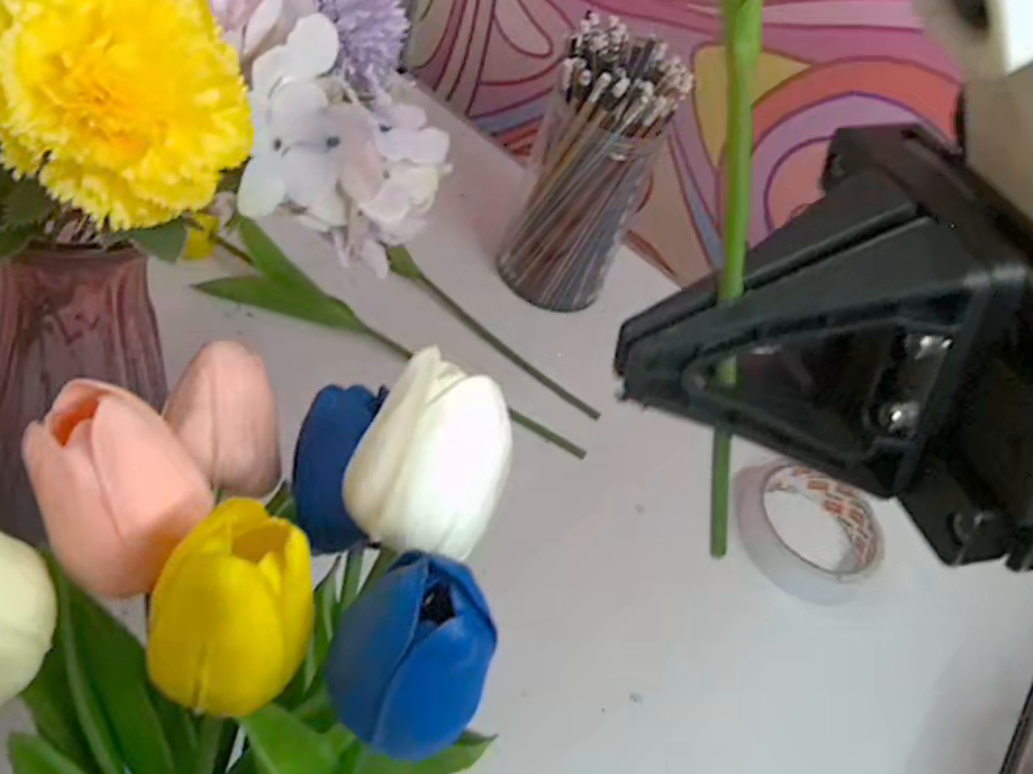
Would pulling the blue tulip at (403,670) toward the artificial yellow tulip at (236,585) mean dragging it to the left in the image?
yes
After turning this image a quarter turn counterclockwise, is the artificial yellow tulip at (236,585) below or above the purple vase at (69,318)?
above
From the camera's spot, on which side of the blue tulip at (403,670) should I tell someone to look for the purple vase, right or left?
left
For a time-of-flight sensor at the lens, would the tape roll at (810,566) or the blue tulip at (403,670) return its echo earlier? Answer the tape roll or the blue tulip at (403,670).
the blue tulip
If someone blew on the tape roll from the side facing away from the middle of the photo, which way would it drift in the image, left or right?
left
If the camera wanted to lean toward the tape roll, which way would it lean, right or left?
right
